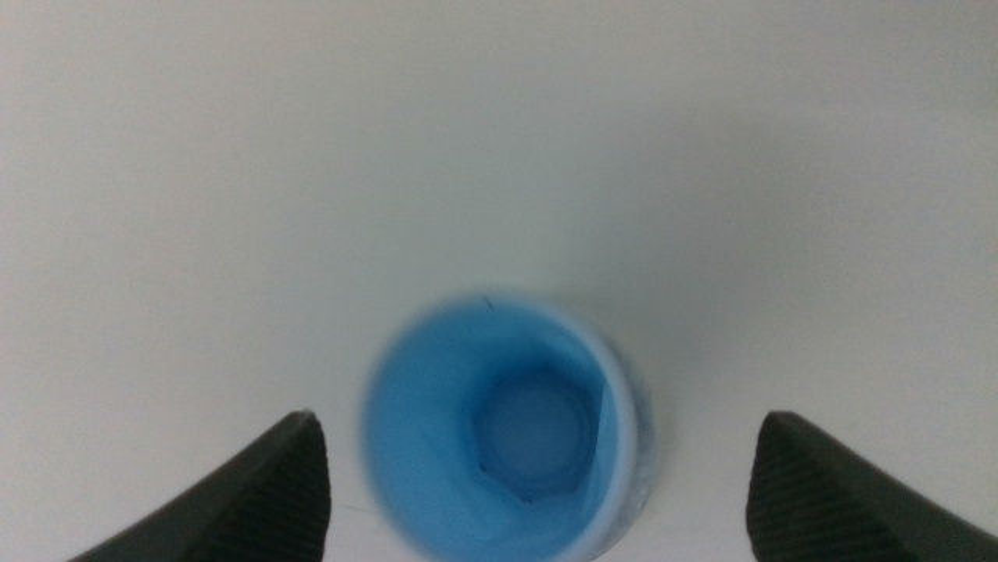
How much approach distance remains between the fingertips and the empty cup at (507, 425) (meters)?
I'd say 0.117 m.
